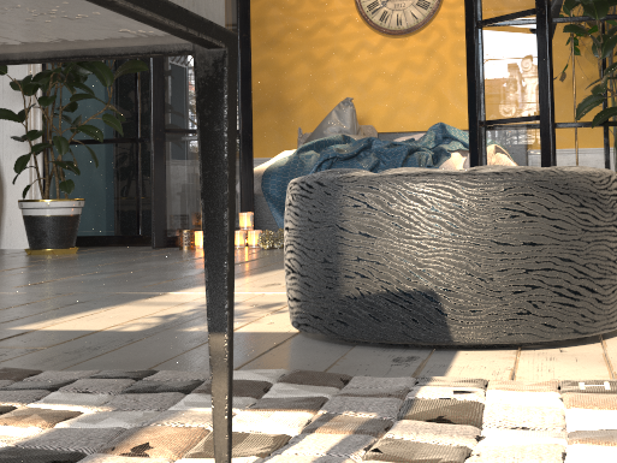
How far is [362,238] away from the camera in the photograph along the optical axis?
204cm

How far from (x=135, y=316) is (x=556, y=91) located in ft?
12.2

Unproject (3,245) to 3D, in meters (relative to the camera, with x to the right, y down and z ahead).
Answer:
(-1.84, 0.08, 6.42)

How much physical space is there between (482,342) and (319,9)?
710cm

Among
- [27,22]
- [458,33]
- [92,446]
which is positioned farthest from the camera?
[458,33]

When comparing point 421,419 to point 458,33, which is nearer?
point 421,419

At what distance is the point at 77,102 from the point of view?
21.1 feet

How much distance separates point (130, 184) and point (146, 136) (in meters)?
0.30

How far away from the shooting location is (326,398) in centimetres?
148

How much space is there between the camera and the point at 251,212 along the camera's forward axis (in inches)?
244

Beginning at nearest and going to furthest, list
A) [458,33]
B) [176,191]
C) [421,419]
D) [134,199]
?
[421,419]
[176,191]
[134,199]
[458,33]

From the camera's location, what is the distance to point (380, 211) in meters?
2.02

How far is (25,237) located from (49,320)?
3.85 m

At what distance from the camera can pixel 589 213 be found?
81.0 inches

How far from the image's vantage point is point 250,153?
6.19m

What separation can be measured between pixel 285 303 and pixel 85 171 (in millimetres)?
3768

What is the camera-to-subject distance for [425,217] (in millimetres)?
1990

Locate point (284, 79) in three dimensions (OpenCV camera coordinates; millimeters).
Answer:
(-202, -1273, 8868)

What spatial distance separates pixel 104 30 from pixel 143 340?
1.38 metres

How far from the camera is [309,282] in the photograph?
216 cm

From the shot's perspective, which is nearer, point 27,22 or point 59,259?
point 27,22

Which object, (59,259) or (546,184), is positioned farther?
(59,259)

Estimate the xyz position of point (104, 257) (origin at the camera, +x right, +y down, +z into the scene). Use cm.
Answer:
(-102, 13, 531)
